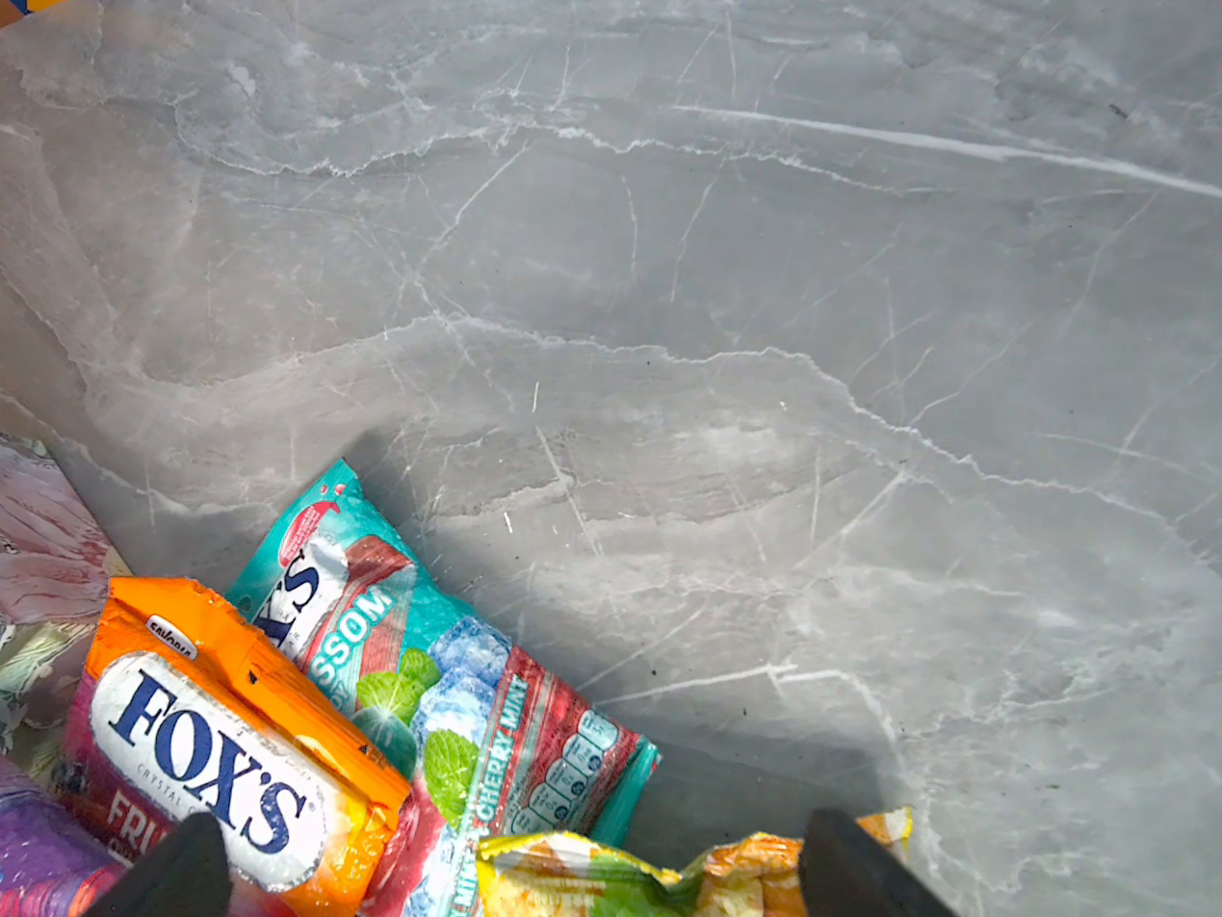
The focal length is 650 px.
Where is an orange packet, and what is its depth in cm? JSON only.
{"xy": [203, 726], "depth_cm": 20.9}
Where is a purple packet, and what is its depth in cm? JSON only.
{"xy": [5, 867], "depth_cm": 18.4}
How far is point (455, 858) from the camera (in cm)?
19.5
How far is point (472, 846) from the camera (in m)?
0.195
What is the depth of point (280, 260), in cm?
29.4
